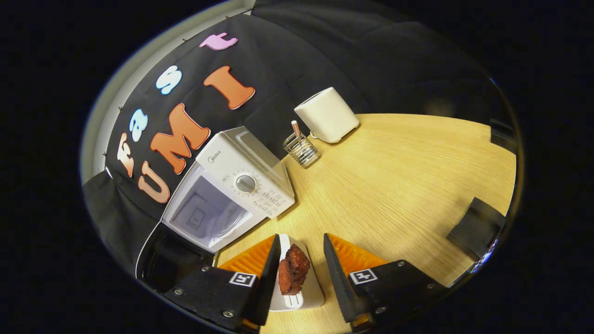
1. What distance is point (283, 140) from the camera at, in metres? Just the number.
0.679
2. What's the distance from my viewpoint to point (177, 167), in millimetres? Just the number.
617
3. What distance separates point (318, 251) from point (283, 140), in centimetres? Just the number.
58.2
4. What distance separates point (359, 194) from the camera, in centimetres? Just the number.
22.5
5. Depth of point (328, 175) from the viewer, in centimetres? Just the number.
32.6
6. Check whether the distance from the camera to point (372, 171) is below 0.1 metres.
no
